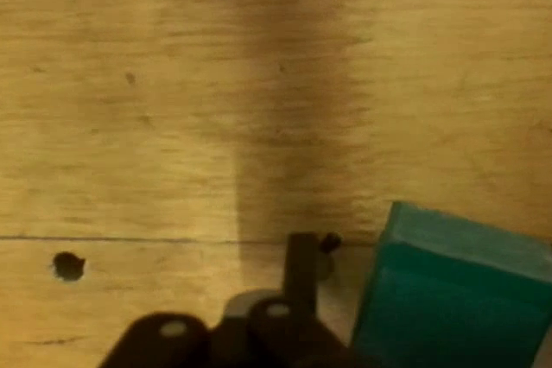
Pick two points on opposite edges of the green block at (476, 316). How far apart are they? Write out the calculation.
Real span ~ 4.1 cm
Opposite edges: (366, 286), (544, 335)
Apparent span = sqrt((544 - 366)**2 + (335 - 286)**2) = 185 px
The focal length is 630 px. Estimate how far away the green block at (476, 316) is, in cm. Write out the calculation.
Distance from the camera = focal length * real span / apparent span = 630 * 4.1 / 185 = 14.0 cm
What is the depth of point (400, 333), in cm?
14.5
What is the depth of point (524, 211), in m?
0.161
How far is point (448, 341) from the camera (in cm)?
14.4
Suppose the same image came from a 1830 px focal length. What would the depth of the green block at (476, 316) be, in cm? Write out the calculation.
Distance from the camera = focal length * real span / apparent span = 1830 * 4.1 / 185 = 40.6 cm
